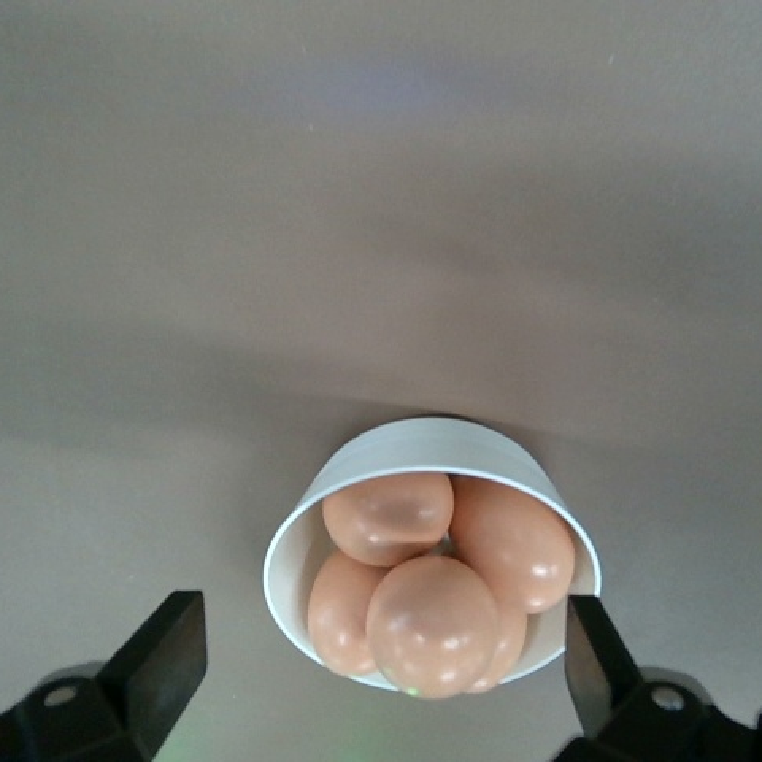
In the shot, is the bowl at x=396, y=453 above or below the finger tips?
Above.
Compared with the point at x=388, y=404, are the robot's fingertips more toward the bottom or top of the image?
Bottom.
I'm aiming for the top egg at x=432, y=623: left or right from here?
Right.
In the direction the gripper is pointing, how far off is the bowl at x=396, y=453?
4 cm.
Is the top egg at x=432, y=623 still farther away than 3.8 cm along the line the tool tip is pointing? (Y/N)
N.
